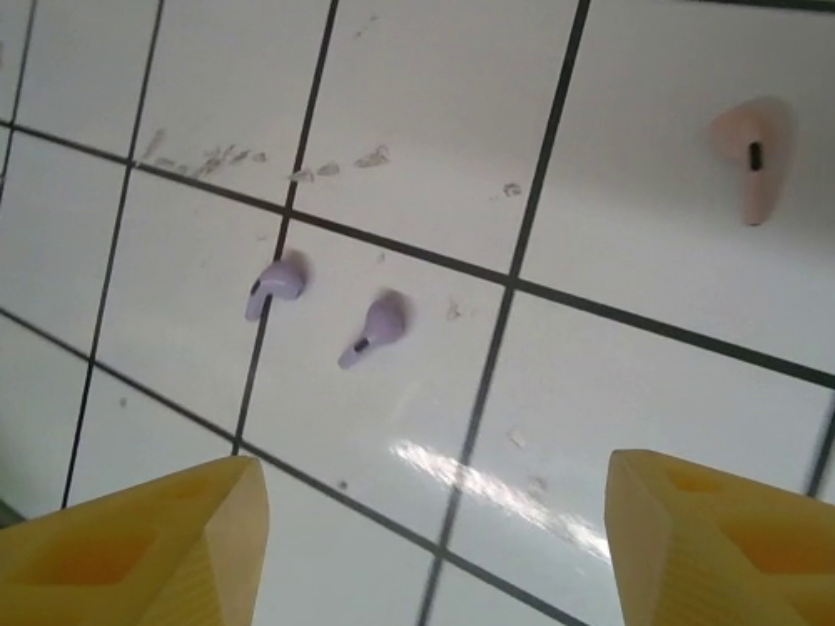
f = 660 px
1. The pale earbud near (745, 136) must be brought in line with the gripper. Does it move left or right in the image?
left
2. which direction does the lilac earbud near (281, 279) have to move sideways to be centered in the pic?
right
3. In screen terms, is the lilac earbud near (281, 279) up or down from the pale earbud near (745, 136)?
down
